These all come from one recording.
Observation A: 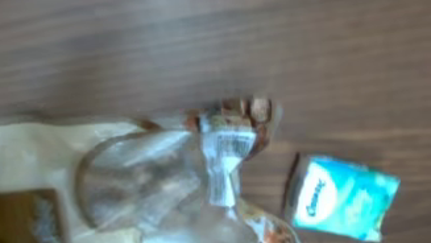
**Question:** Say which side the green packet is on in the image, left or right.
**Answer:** right

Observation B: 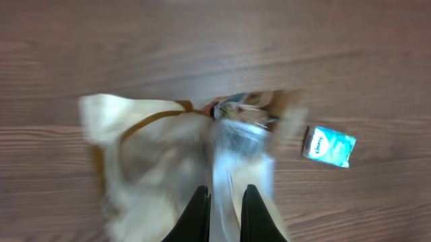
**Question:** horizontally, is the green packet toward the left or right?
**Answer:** right

